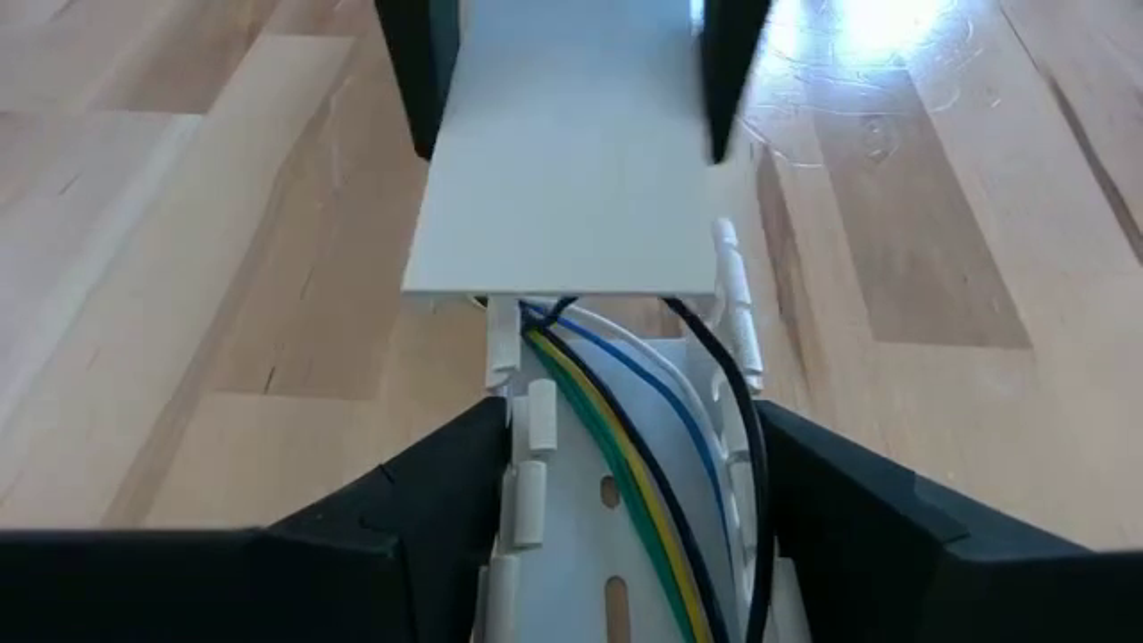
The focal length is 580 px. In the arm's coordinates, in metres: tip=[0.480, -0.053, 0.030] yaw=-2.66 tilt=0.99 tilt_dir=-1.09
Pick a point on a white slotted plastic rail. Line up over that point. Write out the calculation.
White slotted plastic rail: pixel (608, 536)
Going straight down, the gripper lands at: (624, 460)
Offset right in the image ≈ -0.005 m
Offset up in the image ≈ -0.013 m
Image right, in the arm's axes = (cos(yaw), sin(yaw)) = (cos(-2.66), sin(-2.66)) = (-0.886, -0.463)
Image up, in the arm's axes = (-sin(yaw), cos(yaw)) = (0.463, -0.886)
Move = offset right × image right + offset up × image up = -0.005 × (-0.886, -0.463) + (-0.013) × (0.463, -0.886) = (-0.002, 0.014) m
New position = tip + move = (0.480, -0.053) + (-0.002, 0.014) = (0.478, -0.039) m
Length of the move = √((-0.002)² + 0.014²) = 0.014 m
Lined up already (within 0.02 m)? 0.014 < 0.02, so yes
